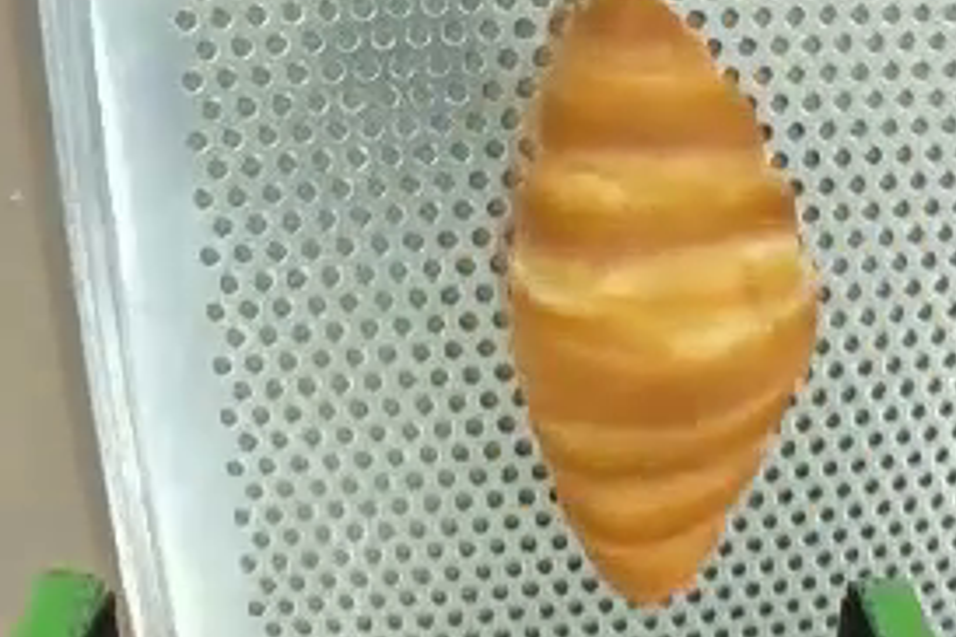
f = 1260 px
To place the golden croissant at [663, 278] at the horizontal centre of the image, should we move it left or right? left
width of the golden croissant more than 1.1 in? Yes.
